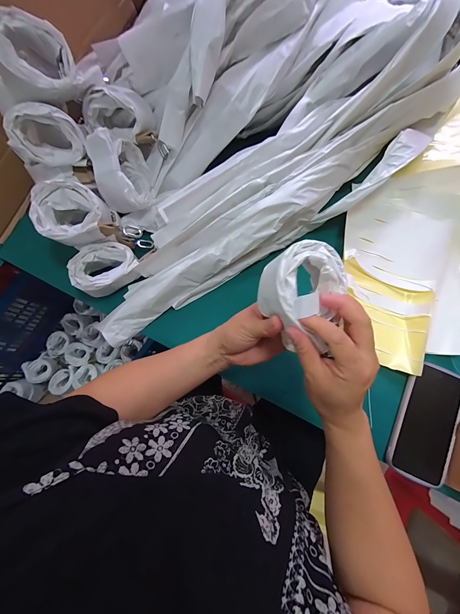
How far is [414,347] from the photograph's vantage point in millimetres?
415

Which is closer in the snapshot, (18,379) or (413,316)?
(413,316)

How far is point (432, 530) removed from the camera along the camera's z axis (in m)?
1.02

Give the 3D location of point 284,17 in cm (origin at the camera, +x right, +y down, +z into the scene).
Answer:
(8.6, -46.3, 41.7)

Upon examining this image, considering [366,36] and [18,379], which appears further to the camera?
[18,379]

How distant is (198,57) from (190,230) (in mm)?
239

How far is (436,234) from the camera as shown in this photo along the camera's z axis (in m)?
0.45

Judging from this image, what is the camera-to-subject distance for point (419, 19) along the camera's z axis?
38.6cm

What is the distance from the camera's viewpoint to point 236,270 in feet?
1.51

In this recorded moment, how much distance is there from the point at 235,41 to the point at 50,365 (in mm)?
1199

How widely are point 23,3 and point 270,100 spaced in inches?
18.30

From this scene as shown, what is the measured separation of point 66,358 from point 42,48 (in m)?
1.02

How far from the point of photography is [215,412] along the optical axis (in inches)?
19.34

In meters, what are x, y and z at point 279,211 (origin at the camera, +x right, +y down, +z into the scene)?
(0.078, -0.150, 0.409)

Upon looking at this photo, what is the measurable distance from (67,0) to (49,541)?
0.85 meters

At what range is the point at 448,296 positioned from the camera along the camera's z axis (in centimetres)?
45.1

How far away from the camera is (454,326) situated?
434 millimetres

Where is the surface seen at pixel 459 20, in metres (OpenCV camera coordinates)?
(0.365, -0.455, 0.415)

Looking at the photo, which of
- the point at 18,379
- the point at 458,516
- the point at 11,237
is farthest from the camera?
the point at 18,379

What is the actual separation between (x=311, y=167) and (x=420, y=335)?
0.31 meters

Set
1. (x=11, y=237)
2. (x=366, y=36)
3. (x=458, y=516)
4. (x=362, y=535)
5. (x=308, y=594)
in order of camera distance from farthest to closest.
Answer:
1. (x=458, y=516)
2. (x=11, y=237)
3. (x=366, y=36)
4. (x=362, y=535)
5. (x=308, y=594)

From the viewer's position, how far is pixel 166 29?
0.42 m

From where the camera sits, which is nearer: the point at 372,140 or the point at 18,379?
the point at 372,140
